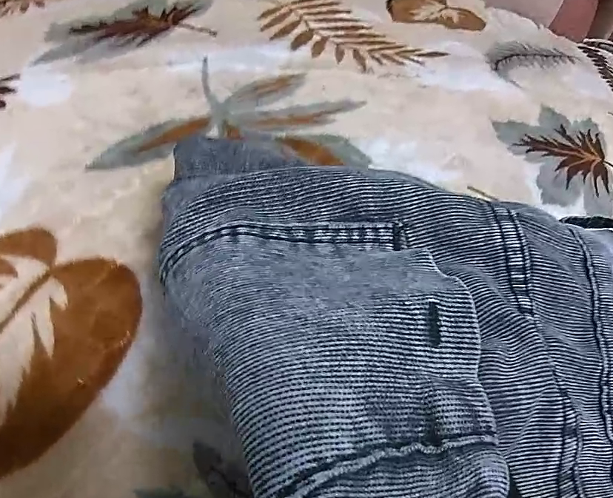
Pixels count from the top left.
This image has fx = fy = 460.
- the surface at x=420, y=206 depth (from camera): 15.4 cm
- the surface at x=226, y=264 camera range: 12.8 cm
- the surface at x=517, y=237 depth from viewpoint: 16.4 cm
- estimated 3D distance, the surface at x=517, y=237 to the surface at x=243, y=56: 24.4 cm
